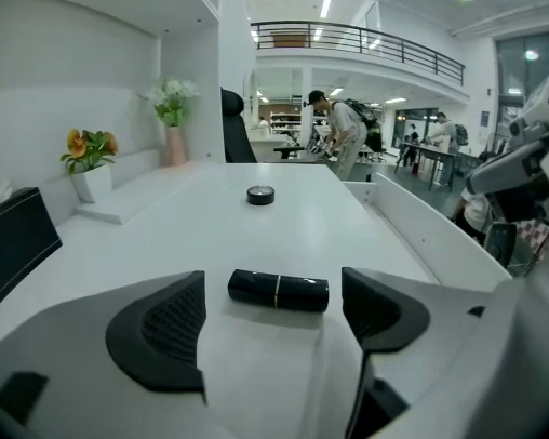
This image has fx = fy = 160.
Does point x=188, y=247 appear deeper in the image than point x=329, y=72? No.
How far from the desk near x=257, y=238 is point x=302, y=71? I get 458.1 centimetres.
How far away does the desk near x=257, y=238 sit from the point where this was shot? 19.3 centimetres or so.
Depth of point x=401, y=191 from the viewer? 38.4 centimetres, roughly.
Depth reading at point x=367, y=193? Estimated at 52.5 centimetres.
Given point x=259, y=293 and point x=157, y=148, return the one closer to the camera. Point x=259, y=293 is the nearer one.
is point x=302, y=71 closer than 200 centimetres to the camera No.
